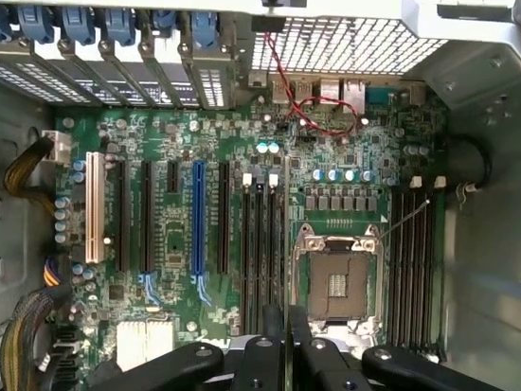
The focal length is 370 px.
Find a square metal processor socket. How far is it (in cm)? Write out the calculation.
Position in the image: (337, 275)
Edges: (338, 254), (338, 318)
Apparent span = 318 - 254 = 64 px
Actual span ≈ 5.5 cm
Distance = focal length × actual span / apparent span = 370 × 5.5 / 64 = 31.8 cm
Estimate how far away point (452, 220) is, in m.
0.314
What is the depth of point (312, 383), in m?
0.097
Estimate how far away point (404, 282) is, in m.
0.316
